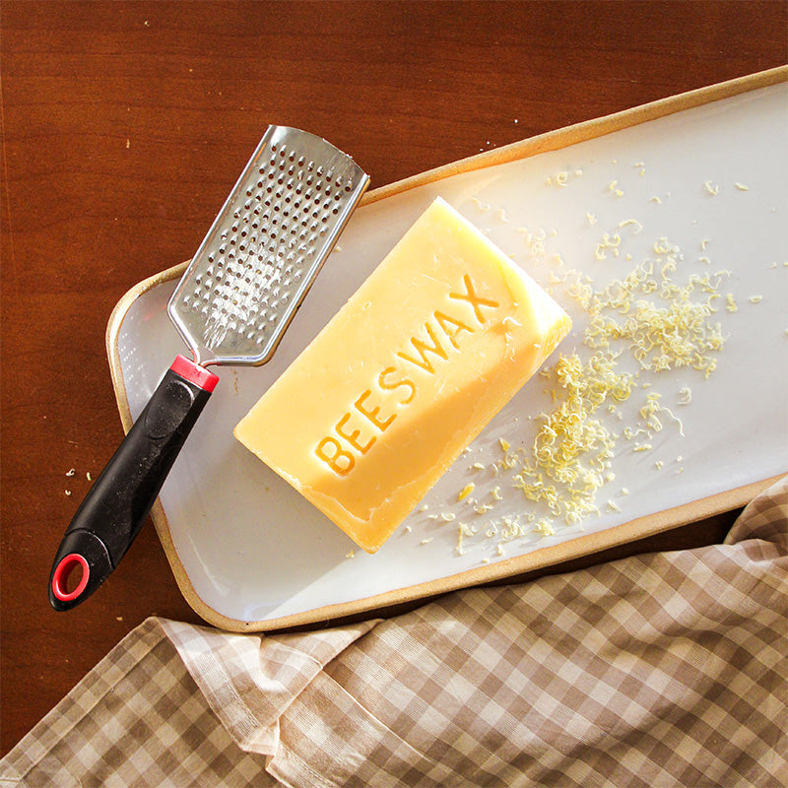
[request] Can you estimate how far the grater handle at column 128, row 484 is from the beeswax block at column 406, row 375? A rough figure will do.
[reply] 0.13 m
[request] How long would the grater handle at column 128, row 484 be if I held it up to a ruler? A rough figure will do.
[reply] 0.12 m
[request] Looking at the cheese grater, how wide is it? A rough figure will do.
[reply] 0.05 m
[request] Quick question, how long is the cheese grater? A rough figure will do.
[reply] 0.24 m
